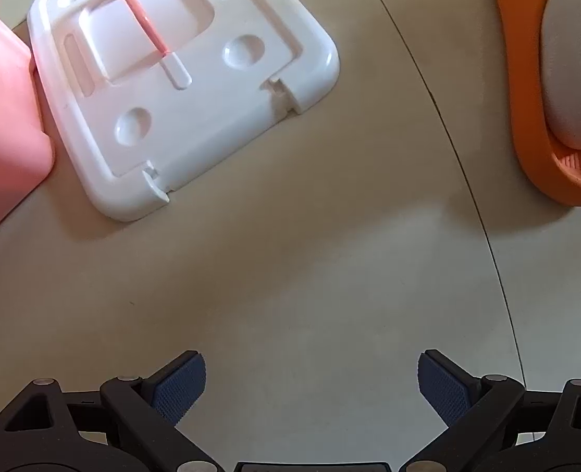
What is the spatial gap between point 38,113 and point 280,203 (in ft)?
0.71

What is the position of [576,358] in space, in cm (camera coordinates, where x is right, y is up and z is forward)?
(19.6, -8.1, 20.7)

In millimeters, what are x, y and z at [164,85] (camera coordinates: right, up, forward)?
(-84, 101, 238)

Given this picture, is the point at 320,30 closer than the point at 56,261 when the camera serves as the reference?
Yes

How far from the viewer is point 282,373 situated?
228mm

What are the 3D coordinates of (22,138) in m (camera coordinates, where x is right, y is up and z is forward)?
(-0.184, 0.070, 0.217)

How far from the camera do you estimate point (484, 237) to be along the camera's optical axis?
22.3 centimetres

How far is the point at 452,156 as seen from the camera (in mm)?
231

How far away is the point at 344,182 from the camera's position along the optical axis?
236mm

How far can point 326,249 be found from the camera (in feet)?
0.76

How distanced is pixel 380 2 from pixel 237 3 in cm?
10.3

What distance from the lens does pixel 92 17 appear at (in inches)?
10.26

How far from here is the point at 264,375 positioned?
0.23m

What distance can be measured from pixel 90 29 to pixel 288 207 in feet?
0.74

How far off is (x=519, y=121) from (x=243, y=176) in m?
0.18

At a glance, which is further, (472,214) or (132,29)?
(132,29)

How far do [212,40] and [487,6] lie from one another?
0.689 ft

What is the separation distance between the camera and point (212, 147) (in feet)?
0.77

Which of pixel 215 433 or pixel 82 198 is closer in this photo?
pixel 215 433

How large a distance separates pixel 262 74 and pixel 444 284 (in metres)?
0.17

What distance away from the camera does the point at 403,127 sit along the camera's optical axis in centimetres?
23.6
